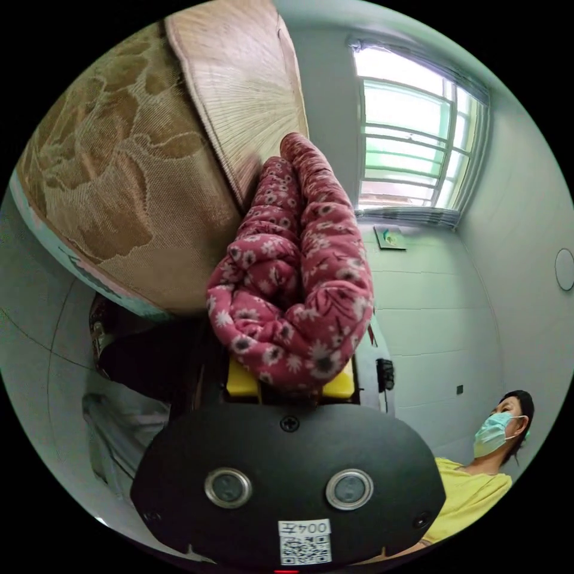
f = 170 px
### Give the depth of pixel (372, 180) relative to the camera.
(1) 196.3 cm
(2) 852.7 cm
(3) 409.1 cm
(1)

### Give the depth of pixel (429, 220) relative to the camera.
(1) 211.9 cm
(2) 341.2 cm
(1)

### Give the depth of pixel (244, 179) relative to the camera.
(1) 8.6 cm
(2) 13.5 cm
(2)

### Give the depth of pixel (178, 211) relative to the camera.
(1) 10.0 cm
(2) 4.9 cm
(1)

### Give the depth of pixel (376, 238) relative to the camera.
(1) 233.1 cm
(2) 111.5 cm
(1)

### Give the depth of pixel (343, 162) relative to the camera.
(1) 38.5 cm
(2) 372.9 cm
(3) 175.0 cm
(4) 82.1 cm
(3)

